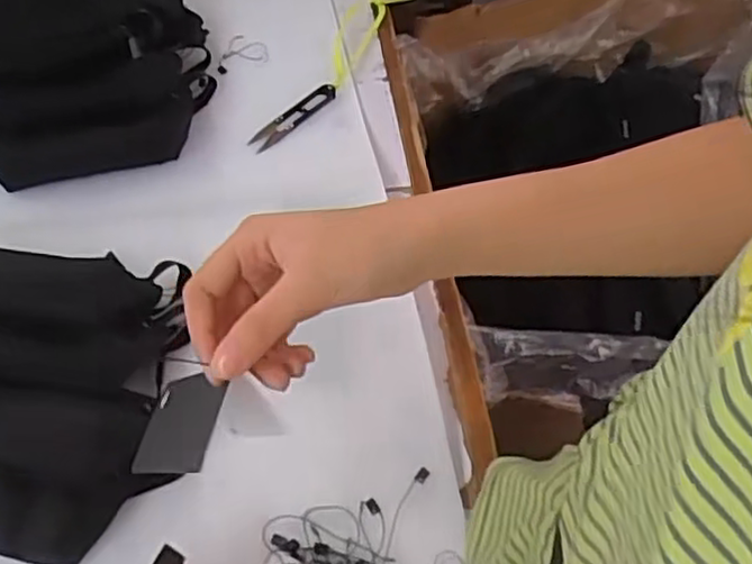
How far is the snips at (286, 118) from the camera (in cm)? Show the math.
Opposite edges: (252, 145), (331, 84)
Actual size: about 9.8 cm
Size in pixels = sqrt((331 - 252)^2 + (145 - 84)^2) = 100 px
Focal length: about 760 px
Distance from the camera = focal length * actual size / size in pixels = 760 * 9.8 / 100 = 74.5 cm
